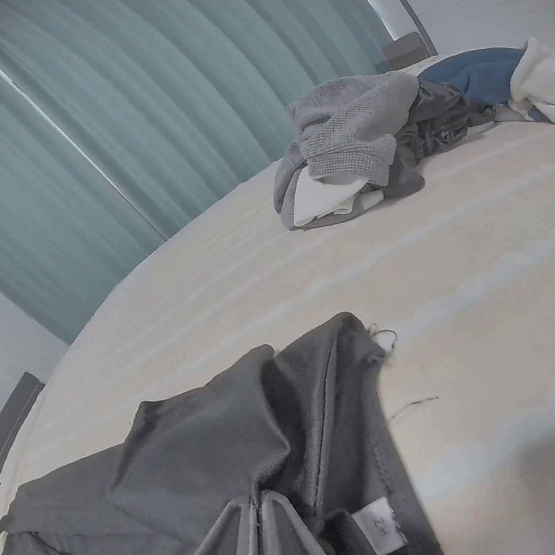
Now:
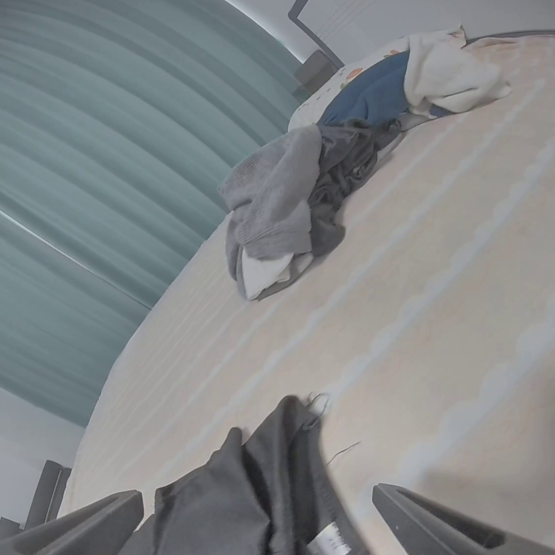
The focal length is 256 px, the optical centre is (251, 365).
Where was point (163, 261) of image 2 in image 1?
[194, 196]
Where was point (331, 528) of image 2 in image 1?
[382, 505]
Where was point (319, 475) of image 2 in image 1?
[373, 429]
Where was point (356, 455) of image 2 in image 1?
[431, 412]
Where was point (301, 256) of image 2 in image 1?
[372, 190]
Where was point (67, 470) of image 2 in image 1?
[41, 385]
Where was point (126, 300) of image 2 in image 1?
[145, 226]
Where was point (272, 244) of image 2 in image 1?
[347, 161]
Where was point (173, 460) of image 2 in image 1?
[157, 384]
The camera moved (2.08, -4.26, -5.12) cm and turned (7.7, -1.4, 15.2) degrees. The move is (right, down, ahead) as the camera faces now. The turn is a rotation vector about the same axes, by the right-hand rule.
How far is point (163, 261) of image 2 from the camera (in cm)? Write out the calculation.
In image 1: (194, 196)
Lens distortion: too large to triangulate
Estimated depth ≈ 145.7 cm
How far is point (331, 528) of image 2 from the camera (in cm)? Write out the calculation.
In image 1: (382, 505)
Lens distortion: too large to triangulate
Estimated depth ≈ 12.9 cm
